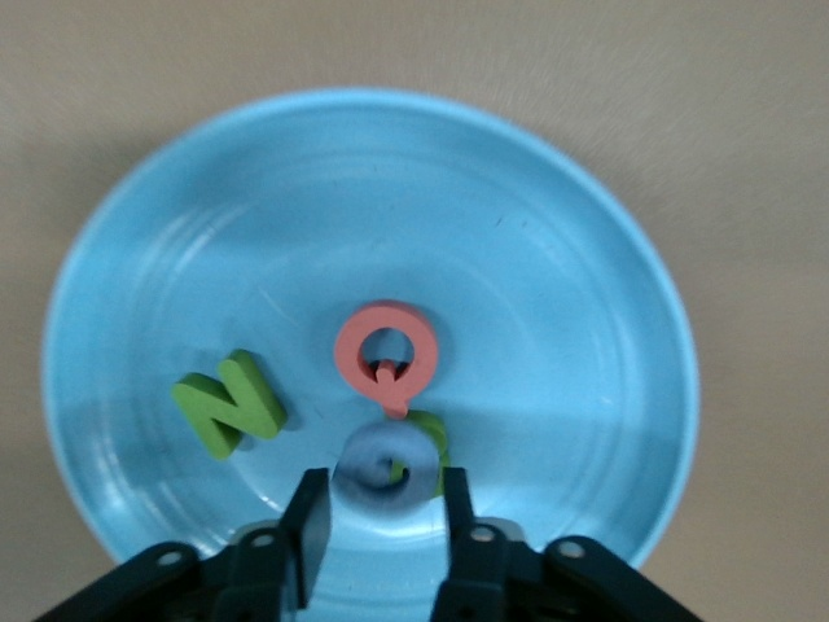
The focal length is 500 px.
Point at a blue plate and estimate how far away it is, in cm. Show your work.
Location: (518, 232)
Opposite edges: (47, 323), (690, 331)
Size in the image = sqrt((690 - 47)**2 + (331 - 323)**2) = 643 px
Physical size ~ 18.4 cm
Distance = focal length * physical size / size in the image = 500 * 18.4 / 643 = 14.3 cm
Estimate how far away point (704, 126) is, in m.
0.142
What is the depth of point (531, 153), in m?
0.129
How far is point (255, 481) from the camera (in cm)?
17.5
